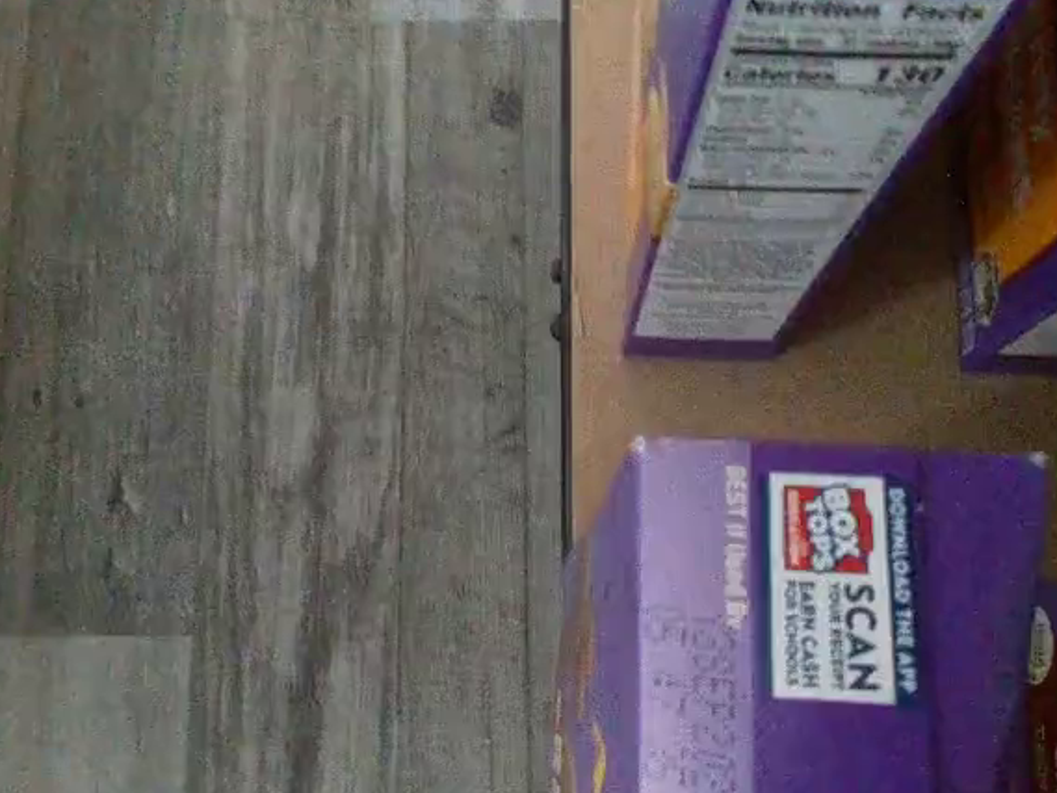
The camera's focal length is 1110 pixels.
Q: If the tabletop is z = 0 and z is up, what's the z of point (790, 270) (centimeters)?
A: ~8 centimeters
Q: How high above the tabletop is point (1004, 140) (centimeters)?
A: ~5 centimeters
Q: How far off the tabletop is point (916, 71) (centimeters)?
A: ~18 centimeters
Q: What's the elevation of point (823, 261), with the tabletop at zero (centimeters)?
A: ~9 centimeters
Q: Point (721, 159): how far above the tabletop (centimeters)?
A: ~14 centimeters
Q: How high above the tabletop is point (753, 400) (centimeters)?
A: ~0 centimeters
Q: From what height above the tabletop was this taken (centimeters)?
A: ~35 centimeters
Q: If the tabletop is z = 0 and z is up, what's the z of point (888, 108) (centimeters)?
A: ~16 centimeters
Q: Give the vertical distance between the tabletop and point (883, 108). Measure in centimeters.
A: ~16 centimeters
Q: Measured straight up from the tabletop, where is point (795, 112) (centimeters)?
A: ~16 centimeters
